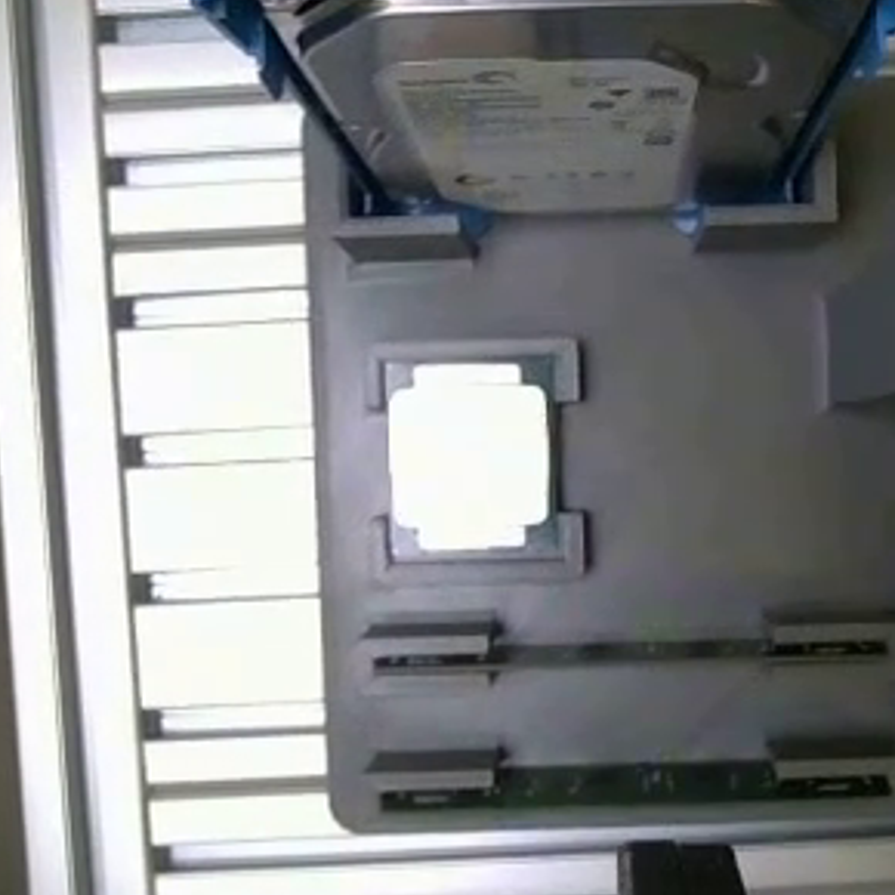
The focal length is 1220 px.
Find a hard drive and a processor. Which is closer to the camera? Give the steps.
Hard drive: pixel (560, 84), depth ≈ 22.7 cm
Processor: pixel (470, 455), depth ≈ 32.5 cm
Compare the depths: 22.7 < 32.5
Closer: hard drive
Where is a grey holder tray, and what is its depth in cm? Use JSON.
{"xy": [834, 563], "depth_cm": 33.8}
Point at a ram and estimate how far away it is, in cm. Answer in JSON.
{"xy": [634, 782], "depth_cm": 33.1}
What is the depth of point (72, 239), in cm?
34.6
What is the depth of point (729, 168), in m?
0.290
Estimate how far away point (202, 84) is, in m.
0.345
